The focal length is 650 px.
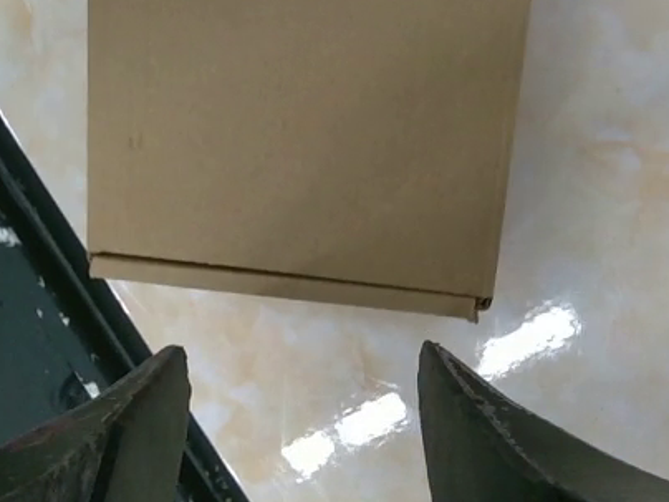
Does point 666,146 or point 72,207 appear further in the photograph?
point 72,207

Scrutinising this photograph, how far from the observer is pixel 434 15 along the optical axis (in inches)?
5.62

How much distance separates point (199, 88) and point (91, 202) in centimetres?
4.1

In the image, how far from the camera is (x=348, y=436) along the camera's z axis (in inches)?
8.99

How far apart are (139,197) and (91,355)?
10.0cm

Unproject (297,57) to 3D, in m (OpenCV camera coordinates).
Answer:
(-0.008, -0.044, 0.148)

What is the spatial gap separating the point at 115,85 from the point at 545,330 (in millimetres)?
149

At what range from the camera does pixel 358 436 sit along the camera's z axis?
0.23m

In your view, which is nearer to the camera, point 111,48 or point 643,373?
point 111,48

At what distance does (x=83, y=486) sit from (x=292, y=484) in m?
0.17

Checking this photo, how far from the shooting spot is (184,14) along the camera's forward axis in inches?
5.92

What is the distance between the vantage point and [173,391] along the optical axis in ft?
0.42

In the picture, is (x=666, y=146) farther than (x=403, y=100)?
Yes

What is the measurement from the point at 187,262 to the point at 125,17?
60 mm

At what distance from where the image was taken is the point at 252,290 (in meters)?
0.16

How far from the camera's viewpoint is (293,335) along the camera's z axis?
0.23 meters

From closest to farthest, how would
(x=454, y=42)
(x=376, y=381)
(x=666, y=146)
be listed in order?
1. (x=454, y=42)
2. (x=666, y=146)
3. (x=376, y=381)

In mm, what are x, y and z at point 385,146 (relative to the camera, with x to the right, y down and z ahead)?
(11, -24, 148)

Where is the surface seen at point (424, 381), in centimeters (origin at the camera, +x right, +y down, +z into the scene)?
(1.9, 2.8, 13.8)

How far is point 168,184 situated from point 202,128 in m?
0.02

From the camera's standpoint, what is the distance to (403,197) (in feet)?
0.49

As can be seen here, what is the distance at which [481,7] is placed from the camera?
0.14 meters

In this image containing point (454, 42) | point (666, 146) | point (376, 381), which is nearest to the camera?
point (454, 42)
